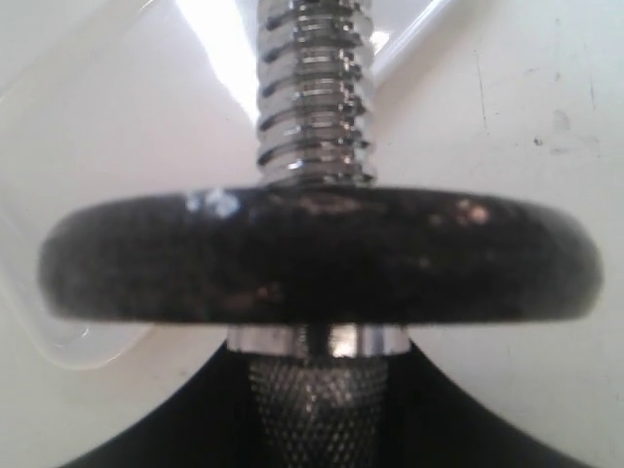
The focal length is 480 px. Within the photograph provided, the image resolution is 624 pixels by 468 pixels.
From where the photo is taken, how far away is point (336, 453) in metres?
0.081

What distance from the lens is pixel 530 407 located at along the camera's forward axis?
0.462 ft

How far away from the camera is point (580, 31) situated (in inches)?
6.93

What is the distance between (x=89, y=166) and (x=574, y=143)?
0.195 metres

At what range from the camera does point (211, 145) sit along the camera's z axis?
202 mm

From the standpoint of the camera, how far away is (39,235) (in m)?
0.211

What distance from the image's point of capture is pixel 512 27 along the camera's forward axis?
184 mm

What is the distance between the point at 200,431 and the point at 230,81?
0.557 feet

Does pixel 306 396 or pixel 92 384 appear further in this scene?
pixel 92 384

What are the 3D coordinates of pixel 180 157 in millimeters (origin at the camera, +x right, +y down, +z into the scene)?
(-55, -23, 204)

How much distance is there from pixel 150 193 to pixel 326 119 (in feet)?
0.444

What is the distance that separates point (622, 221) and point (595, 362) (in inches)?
1.72

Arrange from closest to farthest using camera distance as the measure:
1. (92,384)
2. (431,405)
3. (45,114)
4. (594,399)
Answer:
1. (431,405)
2. (594,399)
3. (92,384)
4. (45,114)

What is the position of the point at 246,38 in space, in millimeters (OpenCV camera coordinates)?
(-29, -79, 218)

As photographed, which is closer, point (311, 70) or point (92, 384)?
point (311, 70)

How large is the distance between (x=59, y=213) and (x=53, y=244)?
0.049 ft

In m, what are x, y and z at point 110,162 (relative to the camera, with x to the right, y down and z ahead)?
(-0.088, -0.022, 0.214)

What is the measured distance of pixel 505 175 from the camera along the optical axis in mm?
164

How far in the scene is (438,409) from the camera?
0.073 meters

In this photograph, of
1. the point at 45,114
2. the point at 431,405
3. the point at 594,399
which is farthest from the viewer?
the point at 45,114

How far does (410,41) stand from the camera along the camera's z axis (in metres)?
0.194

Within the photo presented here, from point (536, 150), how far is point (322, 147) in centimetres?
11.0

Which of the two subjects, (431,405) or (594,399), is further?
(594,399)
